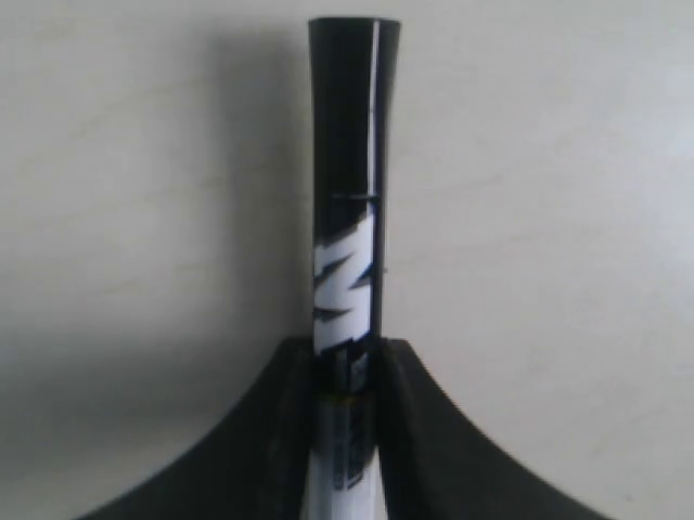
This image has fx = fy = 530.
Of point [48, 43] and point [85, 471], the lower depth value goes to point [48, 43].
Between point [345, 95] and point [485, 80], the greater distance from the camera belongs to point [485, 80].
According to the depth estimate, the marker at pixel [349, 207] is 9.7 centimeters from the camera.
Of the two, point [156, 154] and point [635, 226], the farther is point [635, 226].
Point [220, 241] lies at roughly 11.6 centimeters from the camera.
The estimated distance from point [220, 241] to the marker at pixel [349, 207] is 3.4 centimeters.
